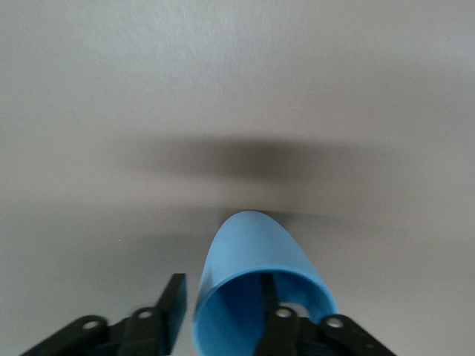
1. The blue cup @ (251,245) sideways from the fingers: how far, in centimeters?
Right by 1.7 cm
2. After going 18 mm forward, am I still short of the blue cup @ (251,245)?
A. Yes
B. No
B. No
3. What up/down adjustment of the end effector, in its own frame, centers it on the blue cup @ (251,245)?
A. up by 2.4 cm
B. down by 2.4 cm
A. up by 2.4 cm
